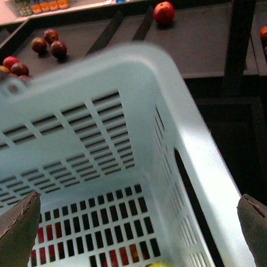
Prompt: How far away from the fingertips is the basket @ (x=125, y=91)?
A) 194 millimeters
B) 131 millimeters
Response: B

